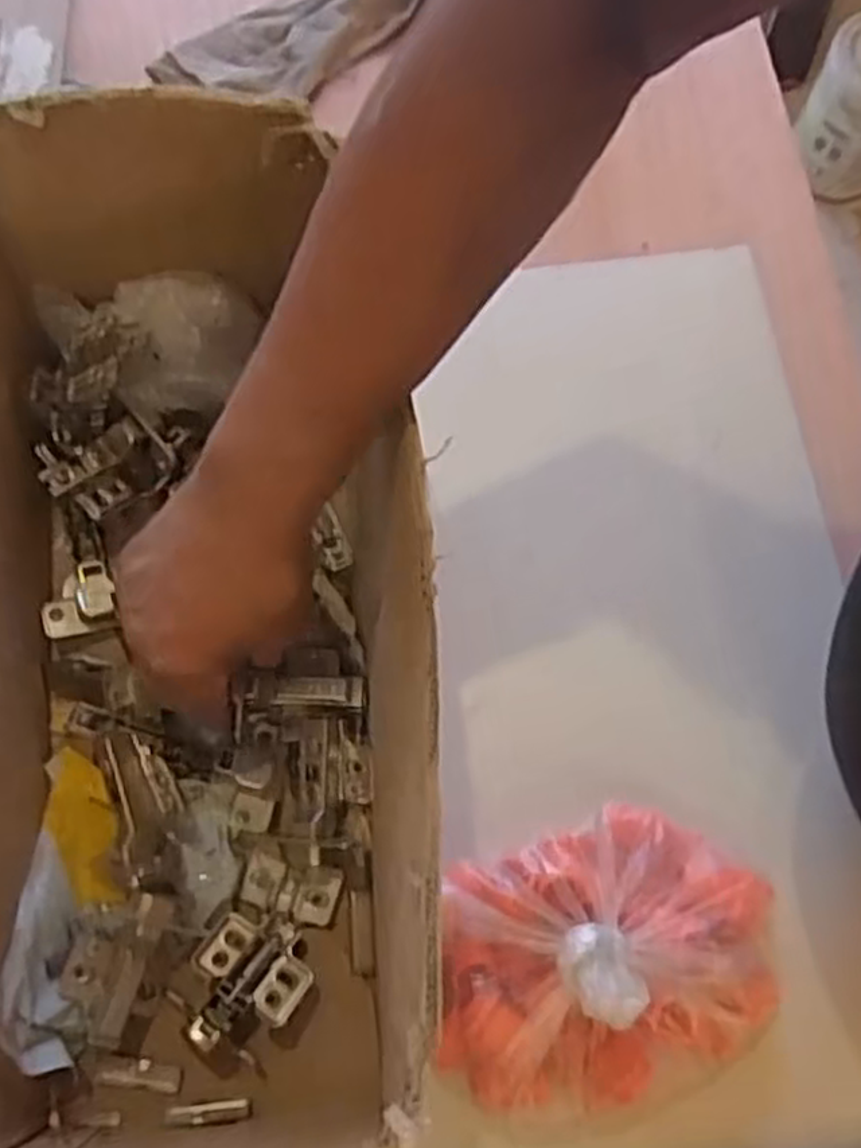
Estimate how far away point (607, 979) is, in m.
0.415
